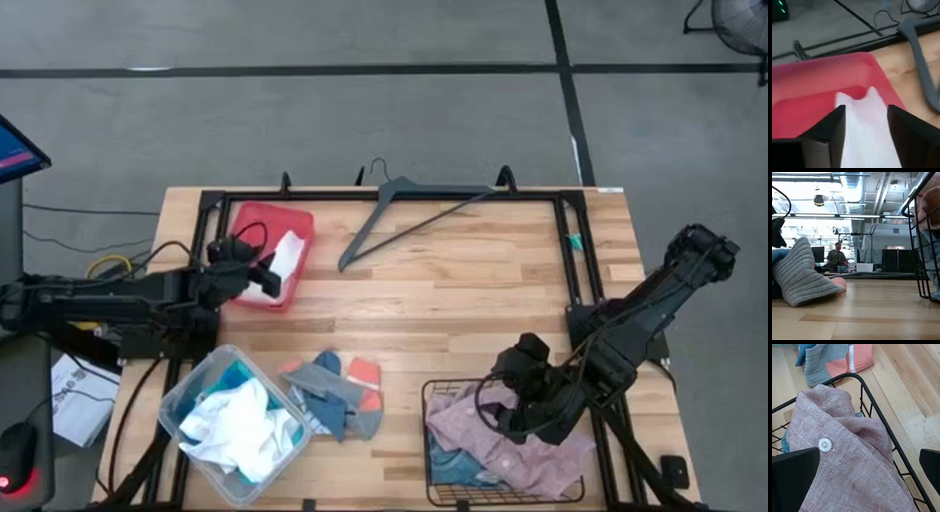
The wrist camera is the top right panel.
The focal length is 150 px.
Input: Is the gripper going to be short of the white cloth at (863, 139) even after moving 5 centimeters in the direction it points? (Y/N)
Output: Y
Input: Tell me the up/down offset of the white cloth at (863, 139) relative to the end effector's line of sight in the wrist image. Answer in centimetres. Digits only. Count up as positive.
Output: -9.0
